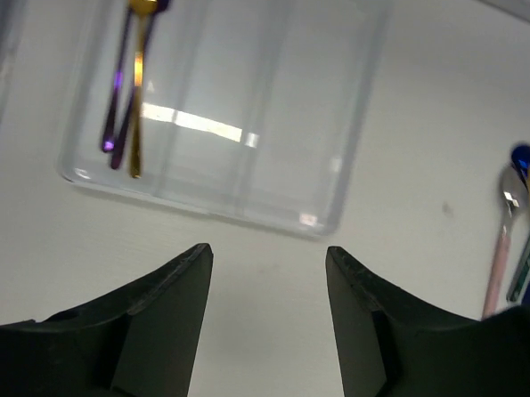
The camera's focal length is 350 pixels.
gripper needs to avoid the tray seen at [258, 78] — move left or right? right
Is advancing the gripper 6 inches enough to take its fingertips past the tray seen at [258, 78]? no
